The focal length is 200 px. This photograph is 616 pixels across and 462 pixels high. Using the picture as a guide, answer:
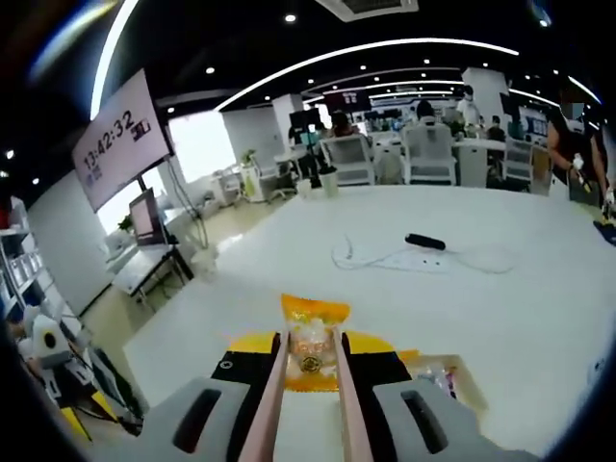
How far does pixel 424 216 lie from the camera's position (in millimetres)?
618

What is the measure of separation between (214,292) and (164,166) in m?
4.578

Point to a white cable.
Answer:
[374, 258]

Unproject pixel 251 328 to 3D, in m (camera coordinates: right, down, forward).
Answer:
(-0.129, 0.194, 0.398)

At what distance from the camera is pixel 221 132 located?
14.819ft

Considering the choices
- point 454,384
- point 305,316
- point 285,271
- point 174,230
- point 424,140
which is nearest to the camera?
point 305,316

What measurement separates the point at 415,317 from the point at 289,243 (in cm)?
47.0

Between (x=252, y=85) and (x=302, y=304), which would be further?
(x=252, y=85)

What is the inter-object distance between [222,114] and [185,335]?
19.031 feet

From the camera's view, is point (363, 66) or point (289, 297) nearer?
point (289, 297)

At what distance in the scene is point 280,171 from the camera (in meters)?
3.576

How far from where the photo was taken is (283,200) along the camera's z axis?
12.098ft

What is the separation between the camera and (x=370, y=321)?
34.8 cm

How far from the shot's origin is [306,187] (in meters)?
1.000

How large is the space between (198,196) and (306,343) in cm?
506.2

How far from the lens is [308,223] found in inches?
30.74

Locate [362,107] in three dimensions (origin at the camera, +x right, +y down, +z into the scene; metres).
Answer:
(0.678, -1.750, 2.245)

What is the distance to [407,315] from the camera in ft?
1.094
